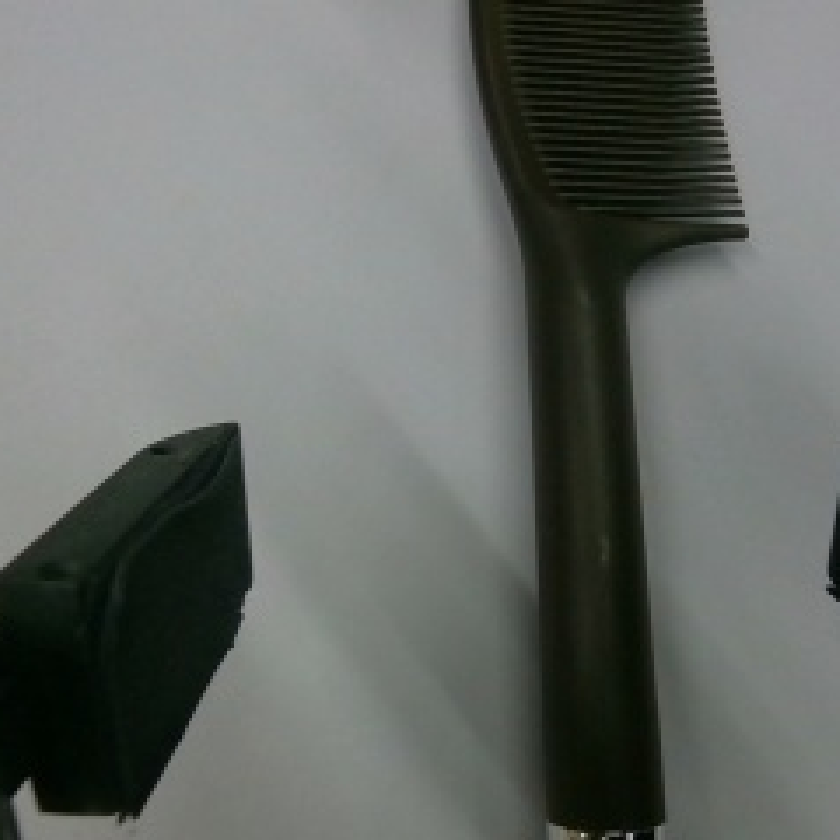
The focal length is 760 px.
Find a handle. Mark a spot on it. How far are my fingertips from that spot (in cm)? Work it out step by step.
Where the fingertips would meet: at (538, 463), depth ≈ 11.2 cm
Handle: at (607, 778), depth ≈ 11.8 cm
Forward = object depth - fingertip depth = 11.8 - 11.2 = 0.6 cm
Right of the fingertips ≈ 1.1 cm
Down from the fingertips ≈ 5.0 cm
Distance = √(forward² + right² + down²) = √(0.6² + 1.1² + 5.0²) = 5.2 cm
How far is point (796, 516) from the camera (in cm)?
14.3
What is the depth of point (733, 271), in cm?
15.4
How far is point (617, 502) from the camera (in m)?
0.131
